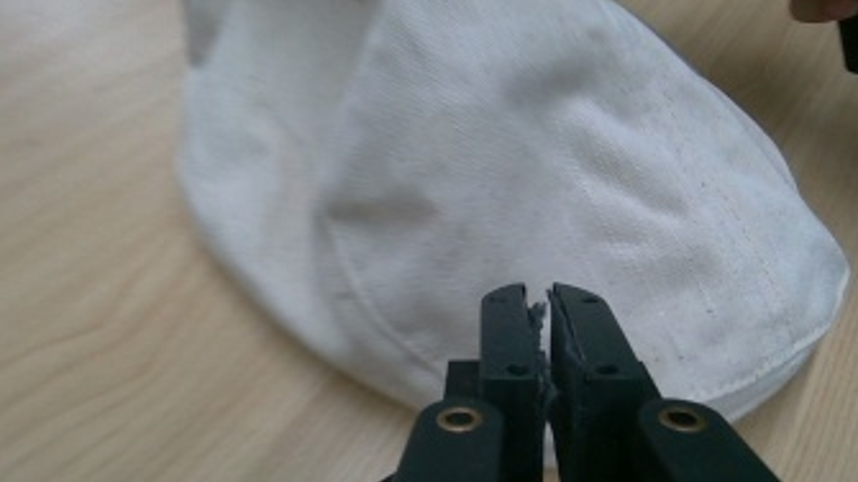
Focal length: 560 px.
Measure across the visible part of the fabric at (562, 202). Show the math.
Real size ≈ 18.7 cm
Edge pixels: (187, 196), (804, 207)
Size in pixels = √((804 - 187)² + (207 - 196)²) = 617 px
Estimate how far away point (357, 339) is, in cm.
14.8
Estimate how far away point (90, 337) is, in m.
0.172
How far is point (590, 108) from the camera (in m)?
0.137
